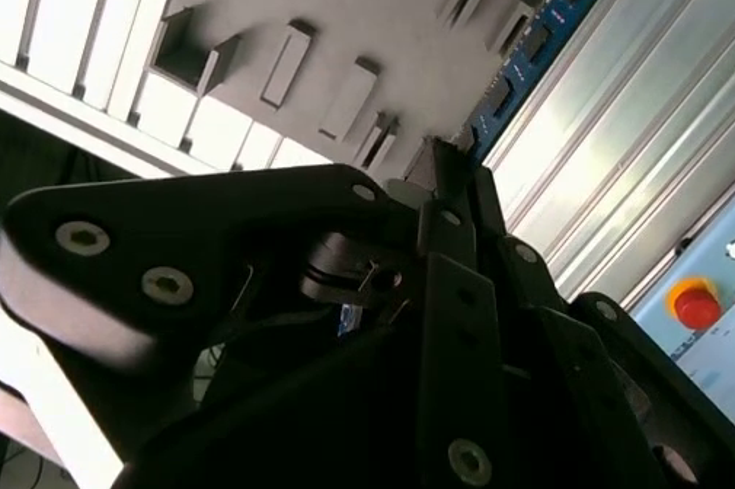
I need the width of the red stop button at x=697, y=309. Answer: 2.7 cm
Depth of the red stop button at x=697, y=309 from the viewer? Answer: 40.1 cm
